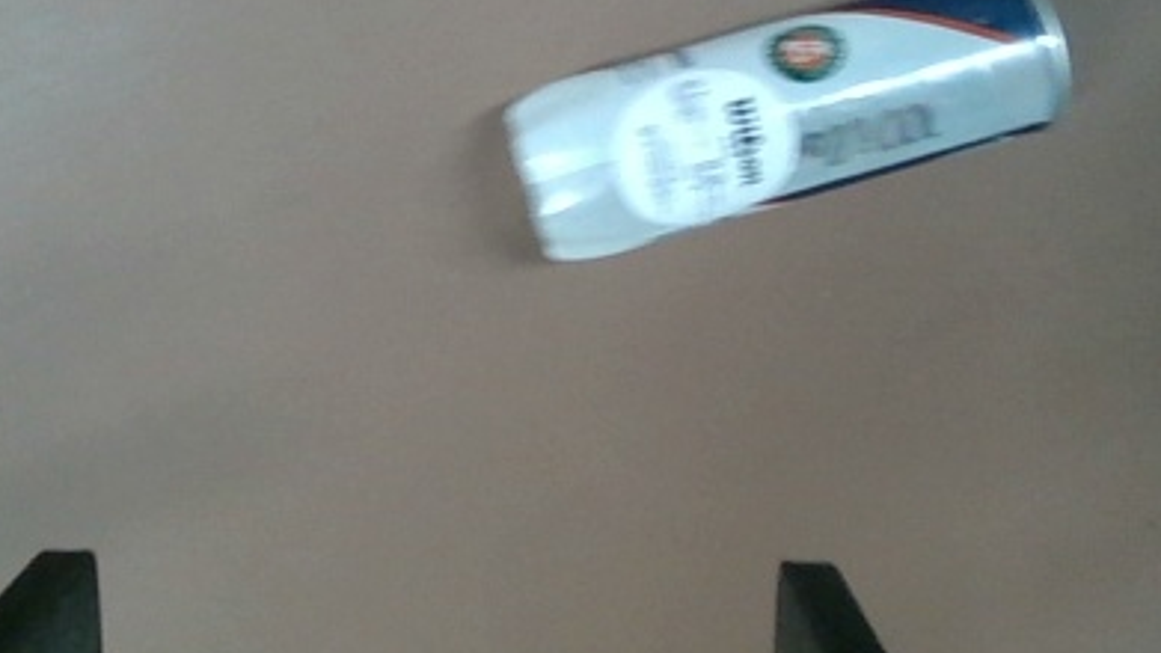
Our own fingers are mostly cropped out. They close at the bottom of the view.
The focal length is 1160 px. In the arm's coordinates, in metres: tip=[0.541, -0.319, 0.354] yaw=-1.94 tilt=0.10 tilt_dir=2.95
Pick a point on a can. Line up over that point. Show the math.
Can: pixel (761, 117)
Going straight down, the gripper lands at: (473, 180)
Error right in the picture: about 0.113 m
Error up in the picture: about 0.036 m
Picture right, in the arm's axes = (cos(yaw), sin(yaw)) = (cos(-1.94), sin(-1.94)) = (-0.361, -0.933)
Picture up, in the arm's axes = (-sin(yaw), cos(yaw)) = (0.933, -0.361)
Move = error right * picture right + error up * picture up = 0.113 * (-0.361, -0.933) + 0.036 * (0.933, -0.361) = (-0.007, -0.118) m
Goal = tip + move = (0.541, -0.319) + (-0.007, -0.118) = (0.534, -0.437) m
Distance to move = sqrt((-0.007)^2 + (-0.118)^2) = 0.118 m
Lined up before moving (within 0.02 m)? 0.118 >= 0.02, so no
